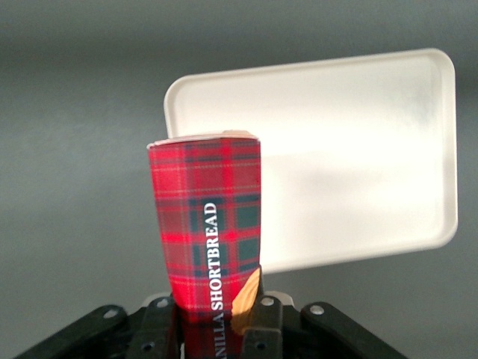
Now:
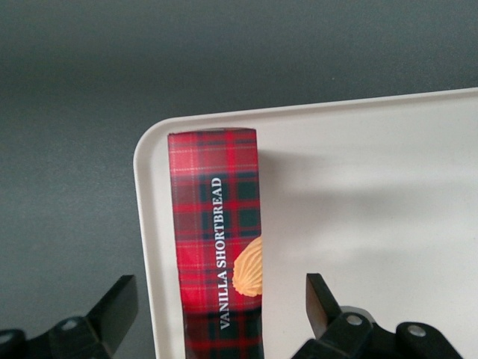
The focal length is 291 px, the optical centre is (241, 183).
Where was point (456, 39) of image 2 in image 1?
[363, 25]
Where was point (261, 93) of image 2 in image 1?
[239, 61]
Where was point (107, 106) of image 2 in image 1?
[141, 70]
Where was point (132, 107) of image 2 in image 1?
[157, 70]
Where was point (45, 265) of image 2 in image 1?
[107, 173]
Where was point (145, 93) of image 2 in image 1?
[165, 62]
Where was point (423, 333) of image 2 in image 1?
on the gripper
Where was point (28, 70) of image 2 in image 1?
[88, 46]
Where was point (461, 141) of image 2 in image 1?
[365, 92]
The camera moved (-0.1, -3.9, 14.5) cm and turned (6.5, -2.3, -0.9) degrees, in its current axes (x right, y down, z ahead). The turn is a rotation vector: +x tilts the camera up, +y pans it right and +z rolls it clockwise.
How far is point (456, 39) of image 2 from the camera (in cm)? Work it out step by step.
Match in image 1: (363, 25)
Lens distortion: small
Without the rotation = (363, 25) rotated by (-6.5, 2.3, 0.9) degrees = (372, 65)
Disparity in x = 372 − 456 = -84 px
Pixels from centre = 372 − 241 = 131 px
Depth = (focal length × move right − pixels from centre × move ahead) ÷ disparity = (291 × (-0.1) − 131 × 14.5) ÷ (-84) = (-29.1 − 1899.5) ÷ (-84) = -1928.6 ÷ (-84) = 23.0 cm
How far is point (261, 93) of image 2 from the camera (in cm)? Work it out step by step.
Match in image 1: (239, 61)
Lens distortion: small
Without the rotation = (239, 61) rotated by (-6.5, 2.3, 0.9) degrees = (252, 98)
Disparity in x = 252 − 261 = -9 px, too small to triangulate
Depth by eye ≈ 22.9 cm
